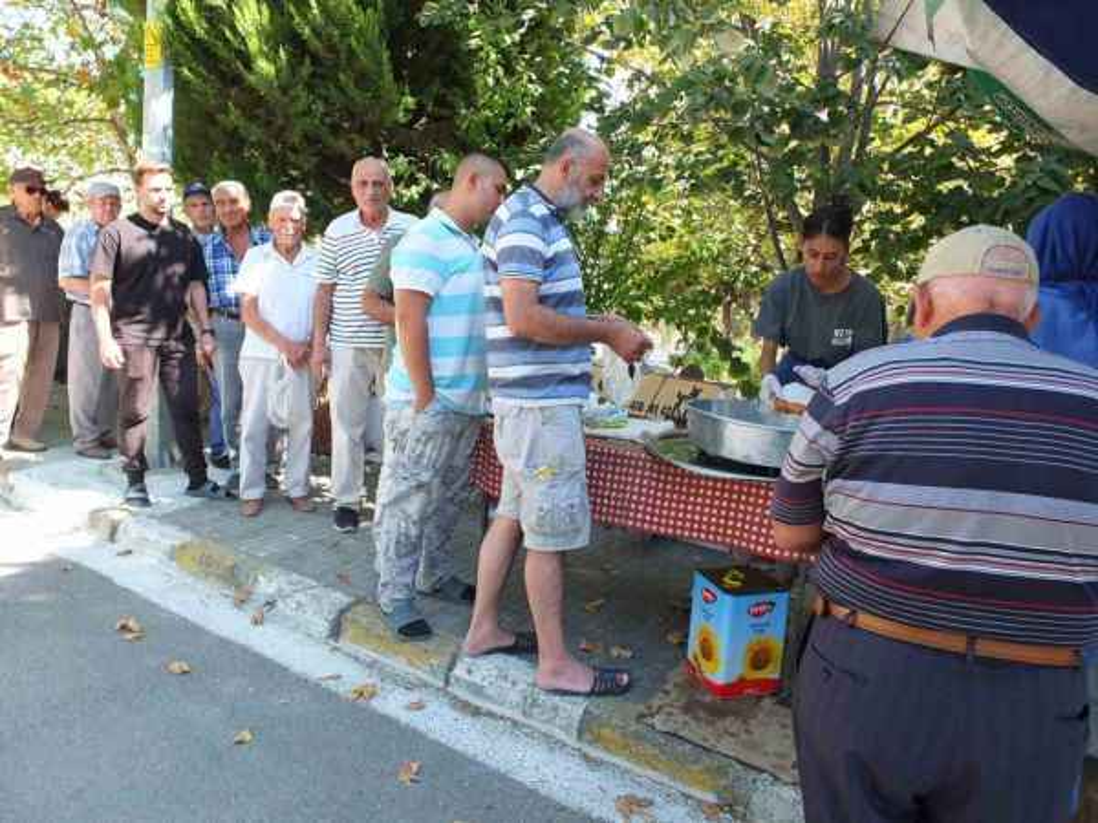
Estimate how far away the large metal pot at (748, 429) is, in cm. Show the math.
Endpoints: (686, 415), (792, 438)
Physical span ≈ 36.8 cm
Span in the image = √((792 - 686)² + (438 - 415)²) = 108 px
Focal length ≈ 880 px
Distance from the camera = focal length × physical span / span in the image = 880 × 36.8 / 108 = 299.9 cm
